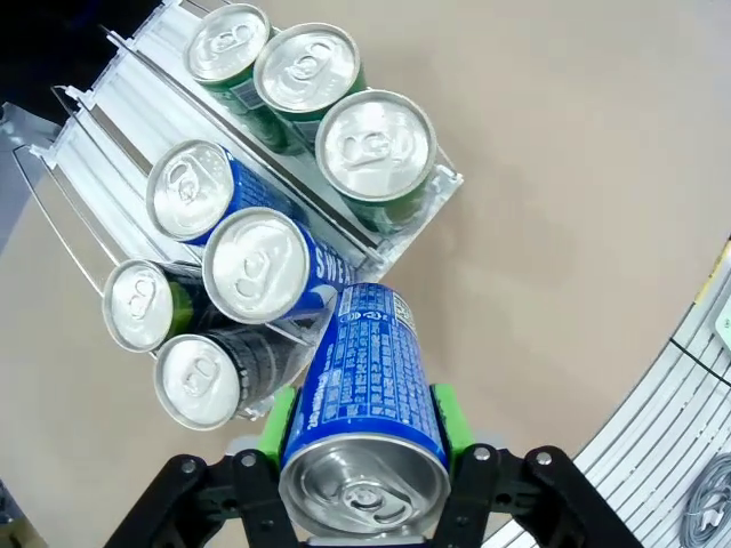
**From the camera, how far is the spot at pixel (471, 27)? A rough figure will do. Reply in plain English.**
Approximately 312 millimetres.

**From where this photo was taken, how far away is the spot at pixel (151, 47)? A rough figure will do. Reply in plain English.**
About 342 millimetres from the camera.

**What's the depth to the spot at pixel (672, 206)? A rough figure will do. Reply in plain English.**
Close to 290 millimetres.

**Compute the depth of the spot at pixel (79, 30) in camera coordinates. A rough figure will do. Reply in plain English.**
It's about 277 millimetres away.

